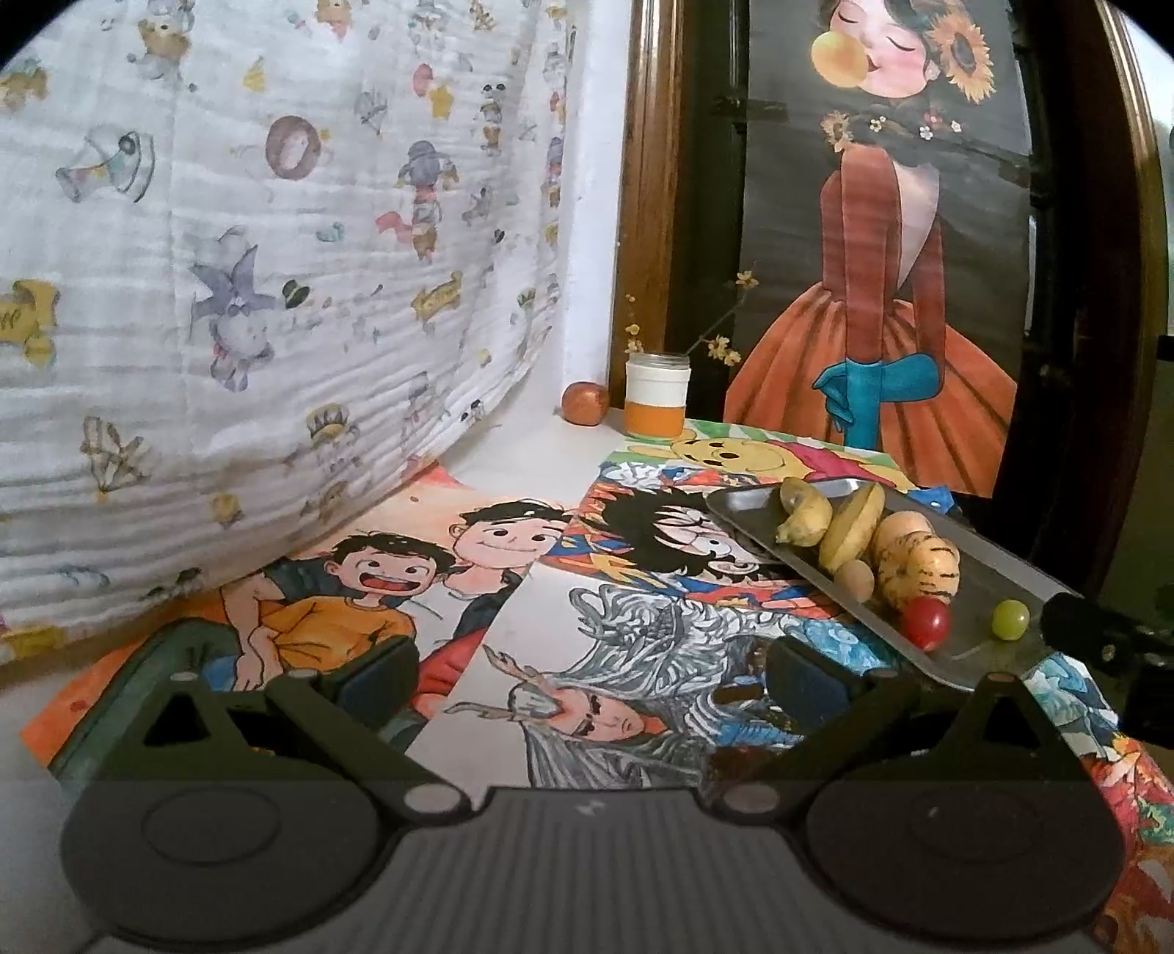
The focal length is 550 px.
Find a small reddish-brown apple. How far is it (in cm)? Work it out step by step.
Position in the image: (585, 402)
Edges: (561, 399), (607, 408)
Size in pixels = sqrt((607 - 561)**2 + (408 - 399)**2) = 47 px
Real size ~ 6.3 cm
Distance from the camera = focal length * real size / size in pixels = 550 * 6.3 / 47 = 73.7 cm
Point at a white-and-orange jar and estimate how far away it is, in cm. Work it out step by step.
Position in the image: (656, 396)
Edges: (625, 395), (686, 400)
Size in pixels = sqrt((686 - 625)**2 + (400 - 395)**2) = 61 px
Real size ~ 7.7 cm
Distance from the camera = focal length * real size / size in pixels = 550 * 7.7 / 61 = 69.4 cm
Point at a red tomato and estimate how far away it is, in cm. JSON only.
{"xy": [926, 624], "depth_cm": 25.2}
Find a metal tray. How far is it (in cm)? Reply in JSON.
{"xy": [1012, 579], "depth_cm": 32.8}
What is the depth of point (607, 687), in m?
0.225
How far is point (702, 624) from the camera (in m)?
0.281
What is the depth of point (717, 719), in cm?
20.6
